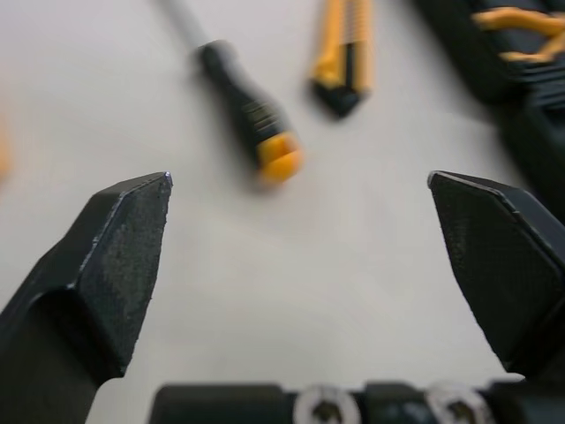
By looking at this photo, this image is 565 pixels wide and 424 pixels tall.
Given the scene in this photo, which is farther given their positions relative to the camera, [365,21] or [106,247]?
[365,21]

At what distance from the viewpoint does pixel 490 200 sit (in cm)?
7.1

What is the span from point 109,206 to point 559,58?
30.0 cm

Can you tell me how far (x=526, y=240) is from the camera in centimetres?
6.1

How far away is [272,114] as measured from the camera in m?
0.170

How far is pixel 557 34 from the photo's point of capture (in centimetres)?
25.4

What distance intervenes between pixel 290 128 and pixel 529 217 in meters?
0.128

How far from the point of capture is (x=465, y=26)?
0.797 ft

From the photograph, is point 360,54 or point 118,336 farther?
point 360,54

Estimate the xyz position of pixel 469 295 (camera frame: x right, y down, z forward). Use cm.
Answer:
(4.3, 2.0, 7.9)

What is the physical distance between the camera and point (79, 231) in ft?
0.202

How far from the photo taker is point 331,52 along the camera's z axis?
0.205 meters

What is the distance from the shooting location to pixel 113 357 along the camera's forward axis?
0.208 ft

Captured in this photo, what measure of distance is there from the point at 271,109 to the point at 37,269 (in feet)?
0.446

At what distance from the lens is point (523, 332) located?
6.2 cm

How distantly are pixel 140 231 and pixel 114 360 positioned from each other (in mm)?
26

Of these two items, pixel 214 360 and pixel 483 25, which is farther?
pixel 483 25

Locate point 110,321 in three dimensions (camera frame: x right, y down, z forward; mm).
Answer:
(-31, 20, 62)

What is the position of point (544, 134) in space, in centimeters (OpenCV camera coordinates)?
(15.7, -4.6, 20.4)

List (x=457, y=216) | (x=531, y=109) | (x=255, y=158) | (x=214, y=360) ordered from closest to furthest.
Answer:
(x=457, y=216), (x=214, y=360), (x=255, y=158), (x=531, y=109)

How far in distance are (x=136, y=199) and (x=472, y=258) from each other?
0.076 m

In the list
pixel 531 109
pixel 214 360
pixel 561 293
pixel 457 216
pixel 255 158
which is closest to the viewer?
pixel 561 293

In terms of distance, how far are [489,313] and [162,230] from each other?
0.079 metres
